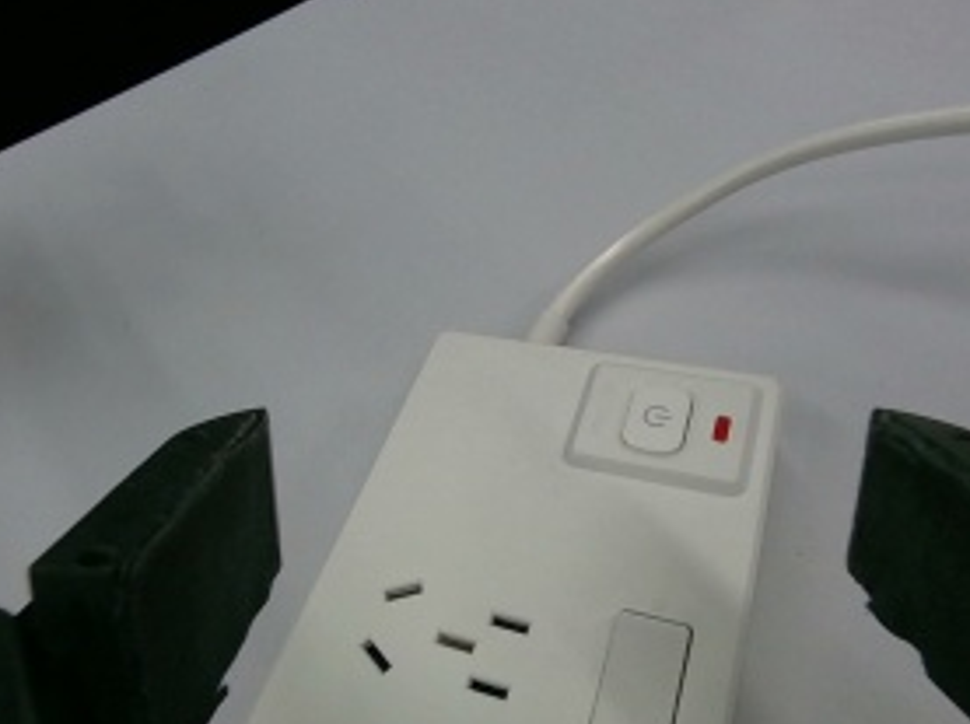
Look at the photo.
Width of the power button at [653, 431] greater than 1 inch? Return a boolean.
False
